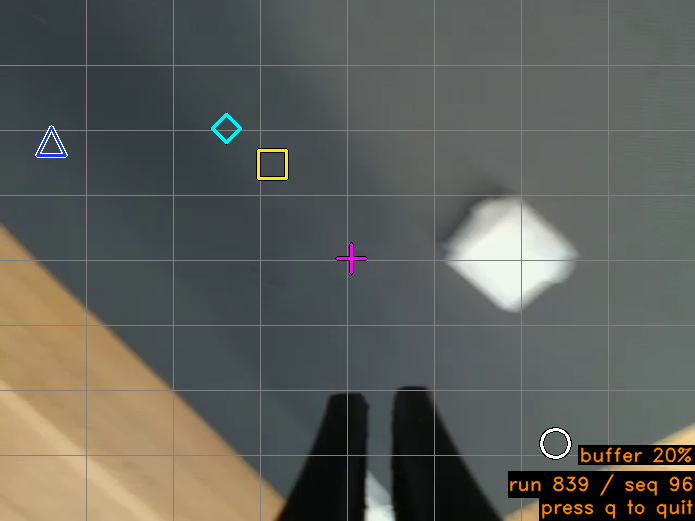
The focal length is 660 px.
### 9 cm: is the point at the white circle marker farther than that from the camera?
yes

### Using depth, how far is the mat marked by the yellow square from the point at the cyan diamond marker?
1.5 cm

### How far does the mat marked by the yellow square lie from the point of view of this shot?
17.3 cm

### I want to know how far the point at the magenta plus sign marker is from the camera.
18.7 cm

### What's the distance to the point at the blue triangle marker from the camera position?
16.9 cm

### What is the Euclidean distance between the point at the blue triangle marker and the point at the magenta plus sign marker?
8.4 cm

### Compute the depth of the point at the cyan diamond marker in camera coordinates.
16.9 cm

